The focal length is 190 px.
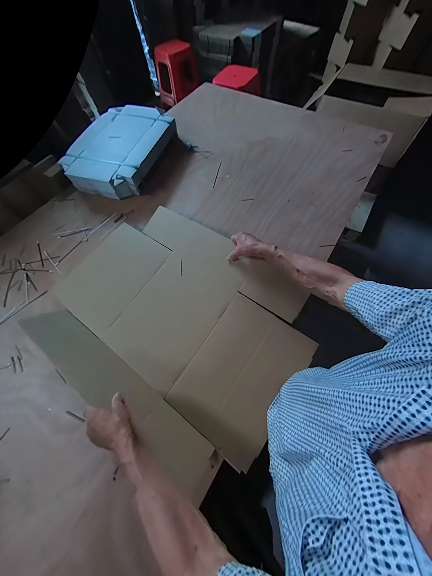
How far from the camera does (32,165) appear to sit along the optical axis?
84.5 cm

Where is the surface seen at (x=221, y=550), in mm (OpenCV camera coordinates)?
(8, 373, 270)

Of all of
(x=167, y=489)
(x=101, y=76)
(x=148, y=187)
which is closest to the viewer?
(x=167, y=489)

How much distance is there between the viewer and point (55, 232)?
31.45 inches

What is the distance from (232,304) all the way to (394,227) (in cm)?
167.2

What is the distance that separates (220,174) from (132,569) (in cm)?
126.5

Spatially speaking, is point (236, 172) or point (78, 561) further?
point (236, 172)

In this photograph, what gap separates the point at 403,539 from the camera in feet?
0.435

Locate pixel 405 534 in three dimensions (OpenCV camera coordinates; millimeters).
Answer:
(134, 174, 134)

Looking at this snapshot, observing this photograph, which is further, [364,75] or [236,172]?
[364,75]

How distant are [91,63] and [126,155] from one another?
168.8 centimetres

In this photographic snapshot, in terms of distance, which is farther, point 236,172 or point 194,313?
point 236,172

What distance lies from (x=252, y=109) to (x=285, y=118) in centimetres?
21.4

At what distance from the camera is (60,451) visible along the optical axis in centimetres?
52.0

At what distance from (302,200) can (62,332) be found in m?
1.012

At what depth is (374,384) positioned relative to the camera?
254mm

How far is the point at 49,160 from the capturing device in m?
0.862

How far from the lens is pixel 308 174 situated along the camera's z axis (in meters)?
0.830

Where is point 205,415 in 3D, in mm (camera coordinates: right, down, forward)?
(-29, 345, 515)

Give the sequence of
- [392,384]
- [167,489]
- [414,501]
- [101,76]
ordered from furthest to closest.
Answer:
1. [101,76]
2. [167,489]
3. [392,384]
4. [414,501]

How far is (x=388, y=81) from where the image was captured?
124.8cm

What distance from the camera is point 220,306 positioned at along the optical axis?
2.037ft

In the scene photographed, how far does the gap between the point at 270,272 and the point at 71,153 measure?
100.6 cm
